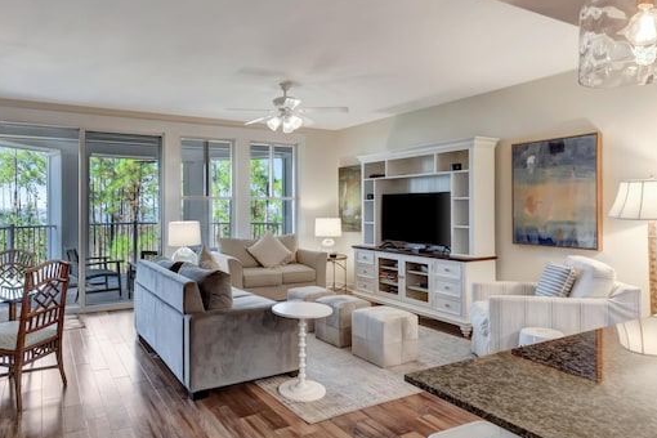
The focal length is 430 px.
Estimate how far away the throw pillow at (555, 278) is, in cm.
350.6
